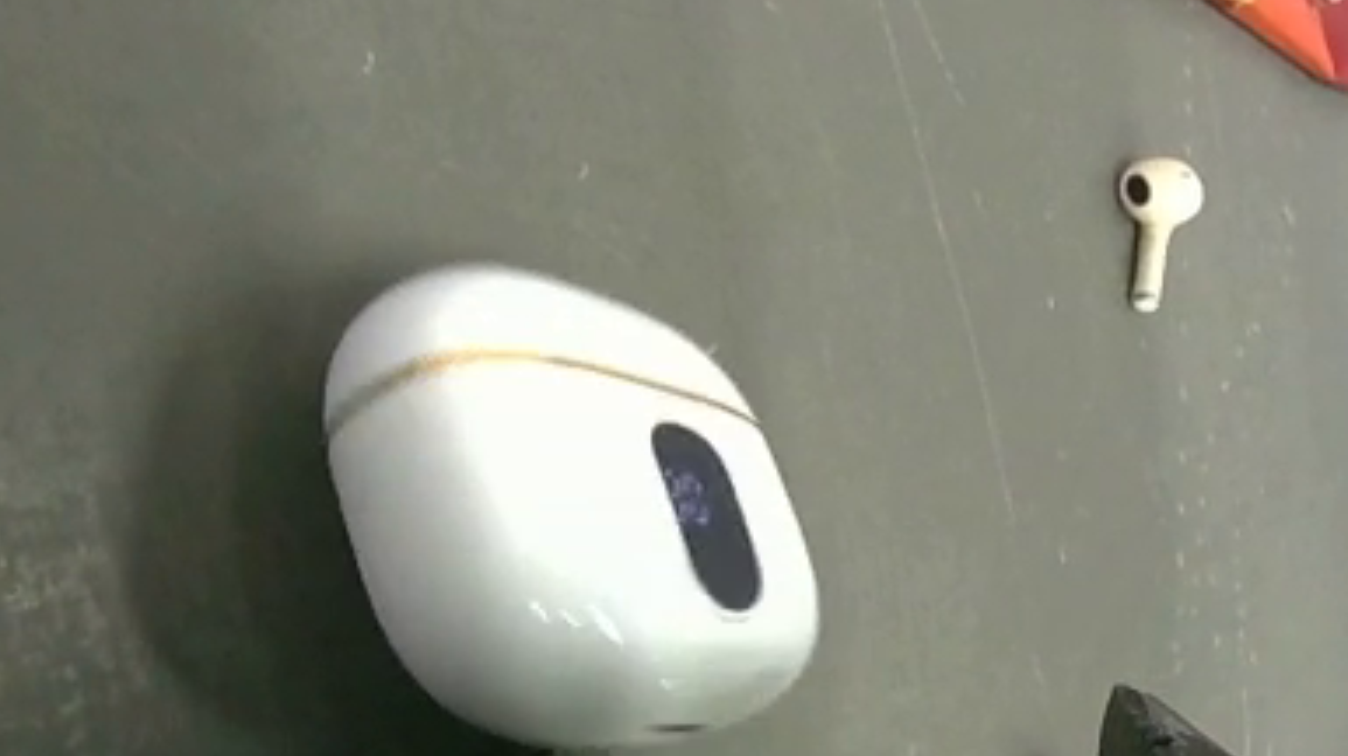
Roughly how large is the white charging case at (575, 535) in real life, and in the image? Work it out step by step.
Real size ≈ 4.5 cm
Opposite edges: (486, 267), (645, 742)
Size in the image = sqrt((645 - 486)^2 + (742 - 267)^2) = 501 px
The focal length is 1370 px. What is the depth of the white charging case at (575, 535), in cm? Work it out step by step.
Distance from the camera = focal length * real size / size in the image = 1370 * 4.5 / 501 = 12.3 cm
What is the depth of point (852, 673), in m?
0.201
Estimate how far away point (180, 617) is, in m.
0.116
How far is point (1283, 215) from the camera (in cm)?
38.8
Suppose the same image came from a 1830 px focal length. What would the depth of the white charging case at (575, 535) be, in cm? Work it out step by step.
Distance from the camera = focal length * real size / size in the image = 1830 * 4.5 / 501 = 16.4 cm
